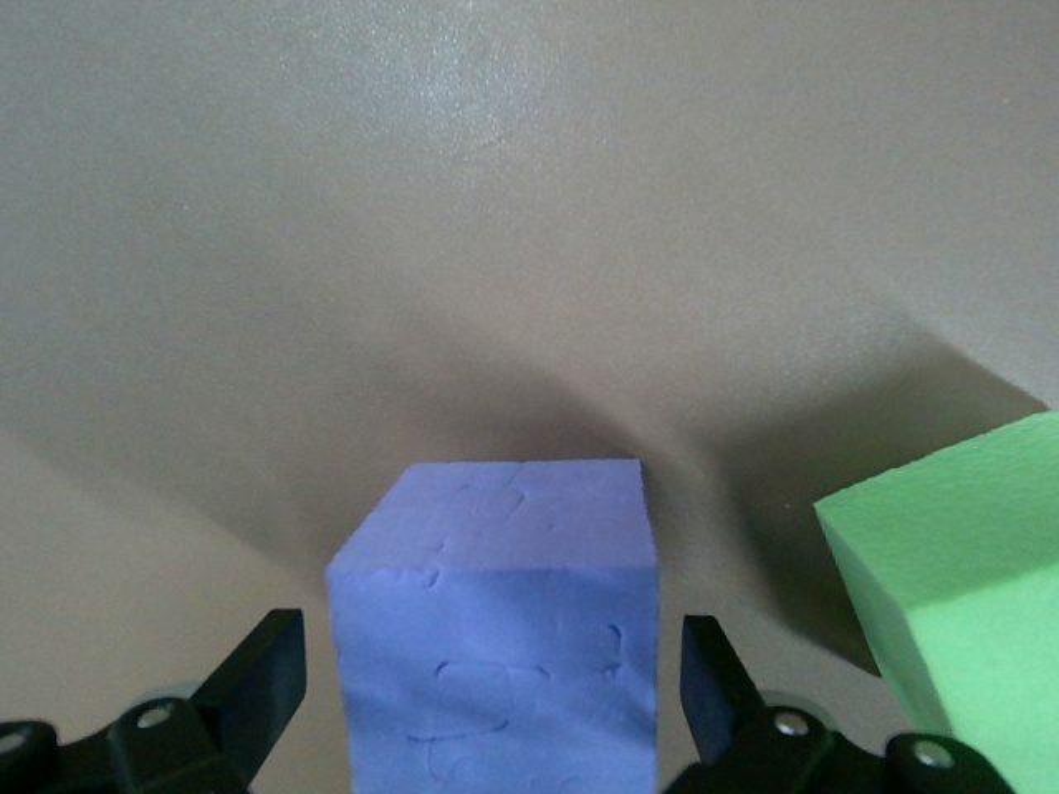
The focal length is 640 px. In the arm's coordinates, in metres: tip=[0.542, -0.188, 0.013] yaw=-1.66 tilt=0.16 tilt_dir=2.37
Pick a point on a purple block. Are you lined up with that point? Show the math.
Purple block: at (495, 622)
Going straight down, the gripper lands at: (494, 646)
Offset right in the image ≈ 0.007 m
Offset up in the image ≈ 0.031 m
Image right, in the arm's axes = (cos(yaw), sin(yaw)) = (cos(-1.66), sin(-1.66)) = (-0.089, -0.996)
Image up, in the arm's axes = (-sin(yaw), cos(yaw)) = (0.996, -0.089)
Move = offset right × image right + offset up × image up = 0.007 × (-0.089, -0.996) + 0.031 × (0.996, -0.089) = (0.030, -0.010) m
New position = tip + move = (0.542, -0.188) + (0.030, -0.010) = (0.572, -0.198) m
Length of the move = √(0.030² + (-0.010)²) = 0.032 m
Lined up (within 0.02 m)? 0.032 ≥ 0.02, so no
